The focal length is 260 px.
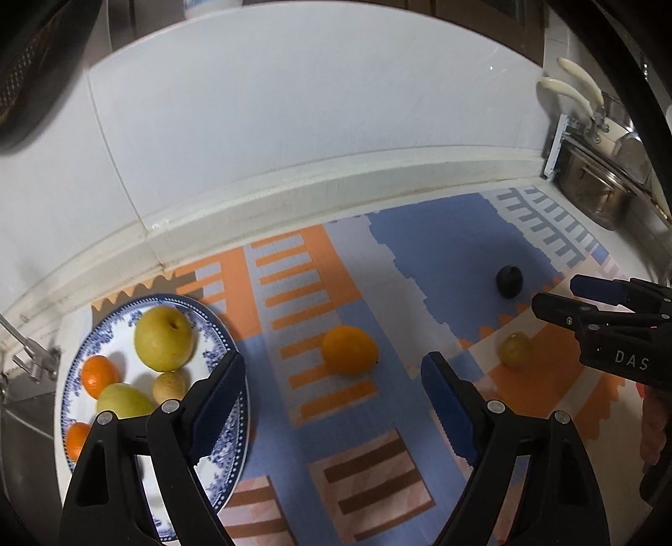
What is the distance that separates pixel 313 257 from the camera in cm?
24.2

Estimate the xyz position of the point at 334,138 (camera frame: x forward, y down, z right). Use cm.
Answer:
(24.5, -15.7, 0.2)

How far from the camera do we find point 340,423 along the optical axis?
14.7cm

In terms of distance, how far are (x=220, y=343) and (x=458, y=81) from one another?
0.390m

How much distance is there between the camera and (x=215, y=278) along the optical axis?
231 mm

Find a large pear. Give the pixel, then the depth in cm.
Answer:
(165,338), 14.7 cm

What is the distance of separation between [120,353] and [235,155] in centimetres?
22.1

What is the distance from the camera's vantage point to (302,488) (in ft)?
0.390

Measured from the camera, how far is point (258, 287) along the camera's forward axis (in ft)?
0.728

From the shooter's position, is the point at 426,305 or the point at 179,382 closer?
the point at 179,382

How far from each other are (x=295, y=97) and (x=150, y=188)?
170 mm

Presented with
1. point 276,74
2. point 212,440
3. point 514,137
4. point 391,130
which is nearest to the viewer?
point 212,440

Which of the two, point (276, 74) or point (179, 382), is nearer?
point (179, 382)

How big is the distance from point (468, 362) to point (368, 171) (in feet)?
0.732

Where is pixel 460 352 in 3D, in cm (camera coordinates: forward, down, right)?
(17.3, 5.0, 9.6)

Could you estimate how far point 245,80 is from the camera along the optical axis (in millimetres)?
167

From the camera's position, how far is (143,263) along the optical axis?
237mm

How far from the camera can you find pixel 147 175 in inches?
7.45
